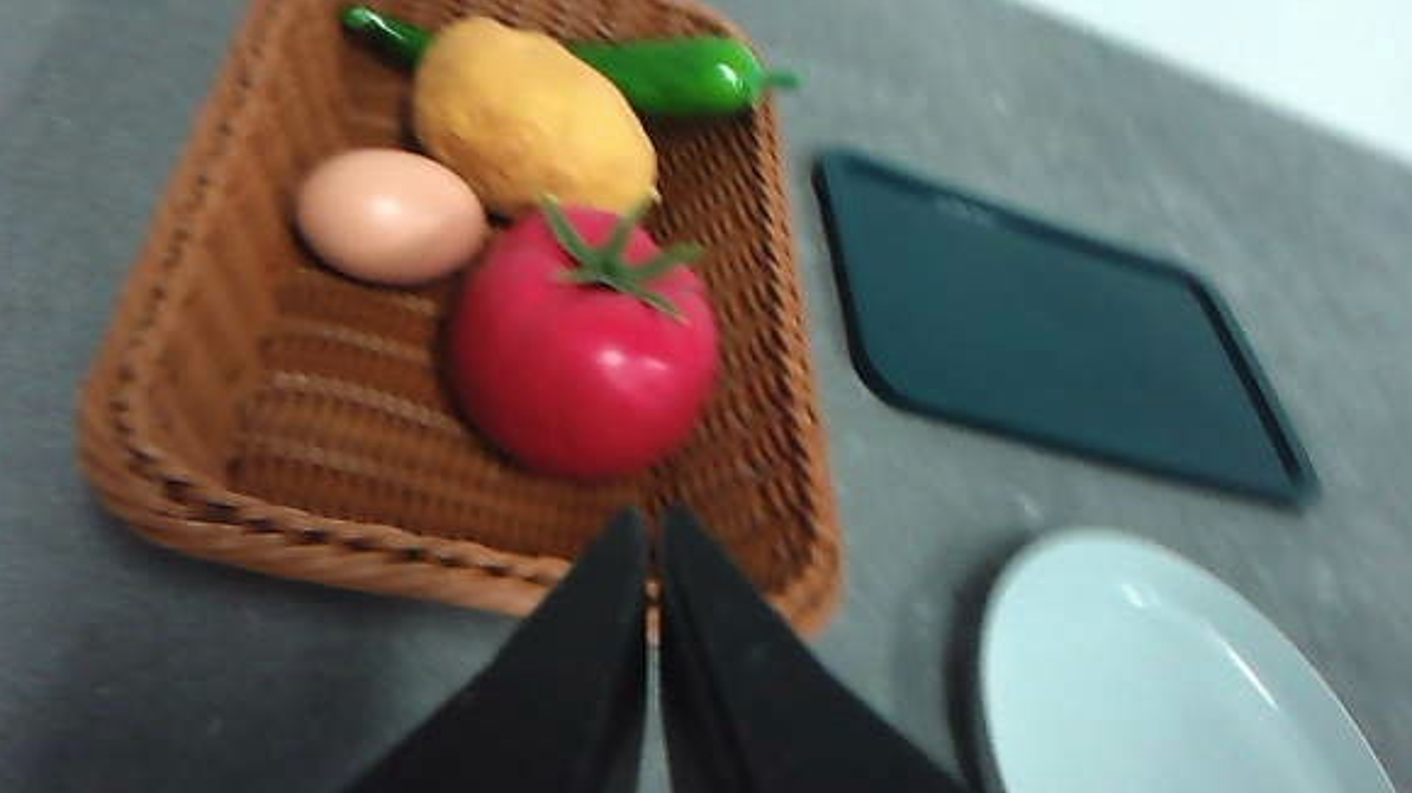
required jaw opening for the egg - 60 millimeters
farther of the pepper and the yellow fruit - the pepper
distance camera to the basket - 287 millimeters
